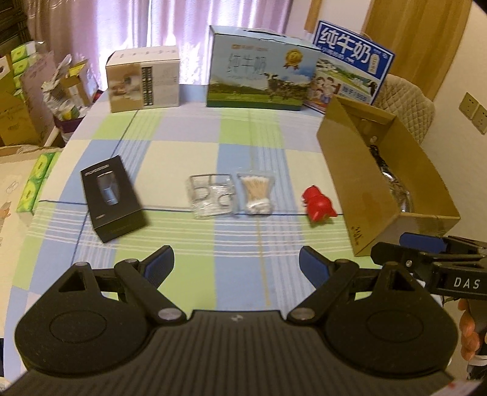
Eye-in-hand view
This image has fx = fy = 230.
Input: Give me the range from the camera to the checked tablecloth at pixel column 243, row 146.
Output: 47.9 cm
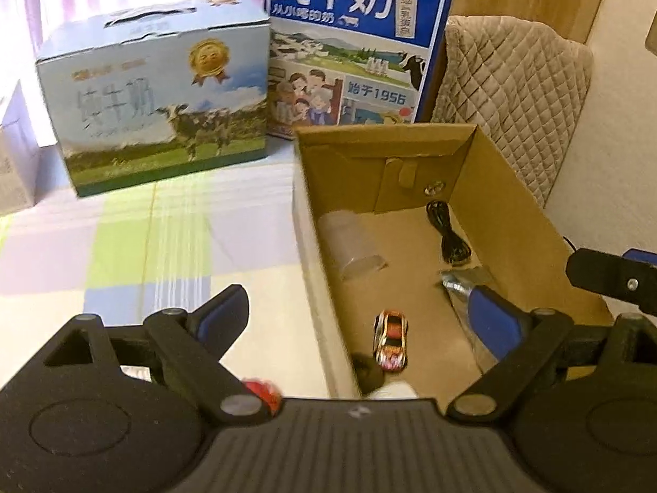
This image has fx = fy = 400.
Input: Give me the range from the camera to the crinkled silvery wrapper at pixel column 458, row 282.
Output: 38.1 cm
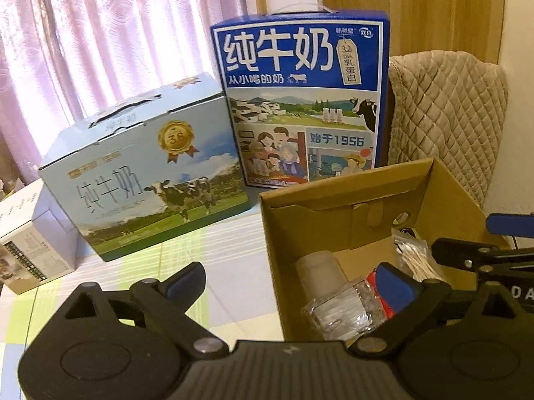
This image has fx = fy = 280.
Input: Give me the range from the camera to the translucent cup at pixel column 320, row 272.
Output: 32.2 cm
